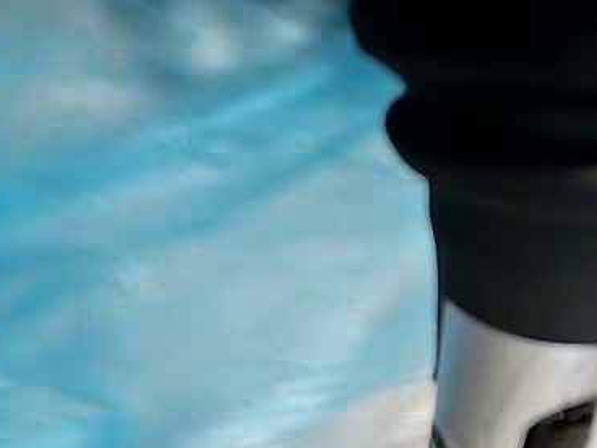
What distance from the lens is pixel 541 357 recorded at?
0.05m

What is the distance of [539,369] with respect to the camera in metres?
0.05

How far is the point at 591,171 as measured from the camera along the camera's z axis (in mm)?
43

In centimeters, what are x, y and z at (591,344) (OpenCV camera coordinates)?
(3.0, 1.2, 5.0)

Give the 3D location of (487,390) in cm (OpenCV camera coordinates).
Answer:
(2.3, 2.0, 5.8)

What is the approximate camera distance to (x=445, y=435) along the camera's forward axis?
0.07 meters

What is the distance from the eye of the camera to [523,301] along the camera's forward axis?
0.05m

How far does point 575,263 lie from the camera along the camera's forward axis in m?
0.05

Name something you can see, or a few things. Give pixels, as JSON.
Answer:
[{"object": "film", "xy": [70, 249]}]

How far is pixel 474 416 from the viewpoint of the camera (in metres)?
0.06

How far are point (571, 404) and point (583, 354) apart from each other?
1.1 centimetres

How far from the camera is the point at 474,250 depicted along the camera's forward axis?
55 mm
